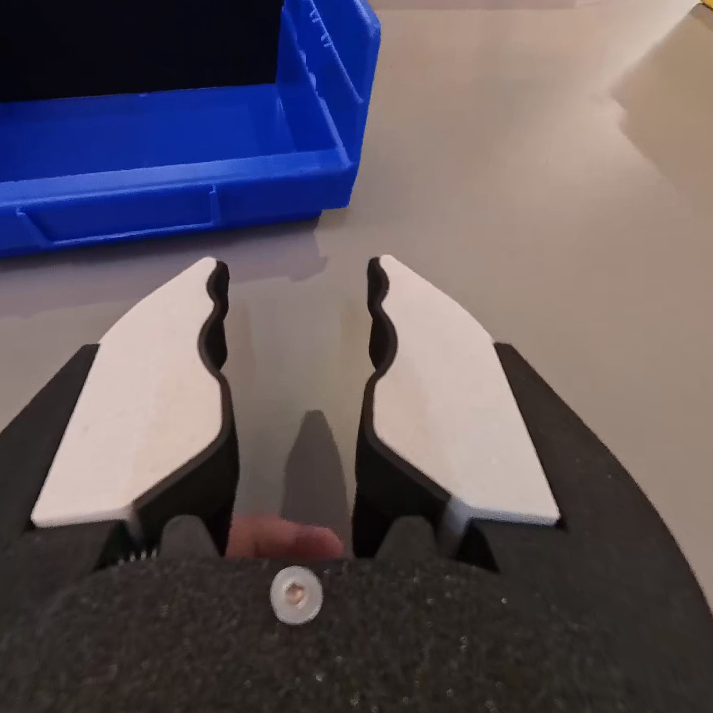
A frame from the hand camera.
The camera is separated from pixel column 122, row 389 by 7.7 cm.
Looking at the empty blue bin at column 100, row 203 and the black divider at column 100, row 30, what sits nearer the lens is the empty blue bin.
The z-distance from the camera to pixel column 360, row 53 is 15.5 cm.
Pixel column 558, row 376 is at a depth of 21.1 cm.
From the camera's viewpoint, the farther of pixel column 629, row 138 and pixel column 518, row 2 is pixel column 518, row 2.
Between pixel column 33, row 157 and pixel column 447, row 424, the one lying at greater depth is pixel column 33, row 157.
